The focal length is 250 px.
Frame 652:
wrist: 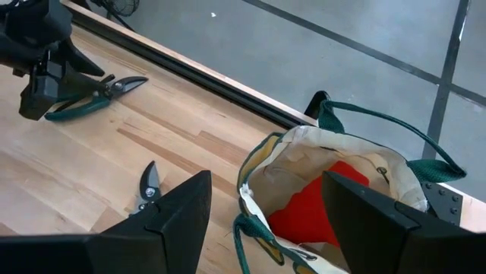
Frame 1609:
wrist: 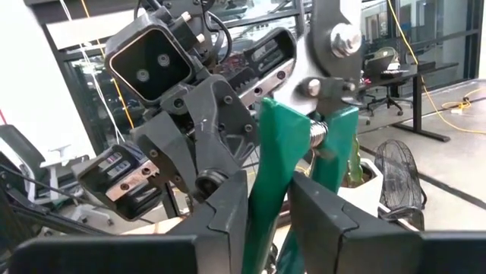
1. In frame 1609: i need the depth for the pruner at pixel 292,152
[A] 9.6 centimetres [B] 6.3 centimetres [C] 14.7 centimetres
A
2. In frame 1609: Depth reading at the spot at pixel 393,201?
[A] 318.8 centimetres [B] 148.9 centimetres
B
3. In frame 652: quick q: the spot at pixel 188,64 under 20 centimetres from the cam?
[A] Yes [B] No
B
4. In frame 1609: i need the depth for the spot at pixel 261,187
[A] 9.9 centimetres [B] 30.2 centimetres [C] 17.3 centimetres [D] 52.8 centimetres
A
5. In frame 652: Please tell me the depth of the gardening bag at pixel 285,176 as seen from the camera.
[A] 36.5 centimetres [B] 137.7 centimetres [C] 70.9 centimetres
A
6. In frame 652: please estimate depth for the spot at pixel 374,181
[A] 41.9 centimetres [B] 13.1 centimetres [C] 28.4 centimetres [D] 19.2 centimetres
C
